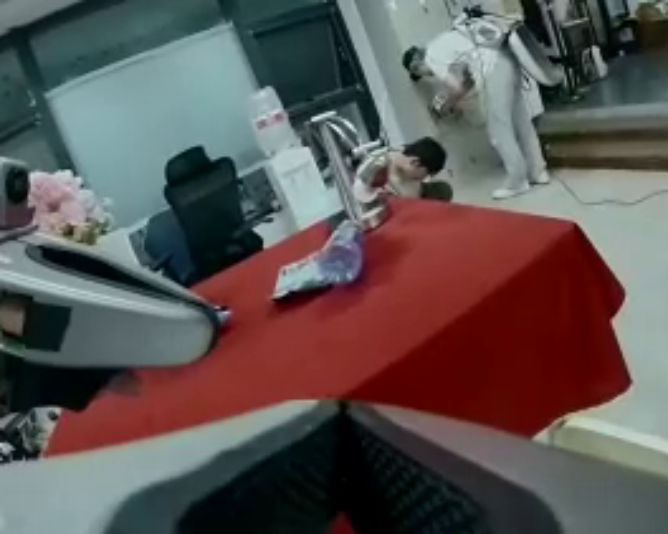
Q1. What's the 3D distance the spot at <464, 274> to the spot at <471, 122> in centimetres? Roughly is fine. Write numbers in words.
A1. Two hundred ninety-four centimetres

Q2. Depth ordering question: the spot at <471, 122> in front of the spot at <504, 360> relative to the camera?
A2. No

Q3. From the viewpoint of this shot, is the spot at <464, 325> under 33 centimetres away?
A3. No

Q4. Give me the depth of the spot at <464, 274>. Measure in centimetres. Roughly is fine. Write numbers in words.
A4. Fifty centimetres

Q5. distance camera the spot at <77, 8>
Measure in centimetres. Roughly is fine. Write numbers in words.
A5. Two hundred thirty centimetres

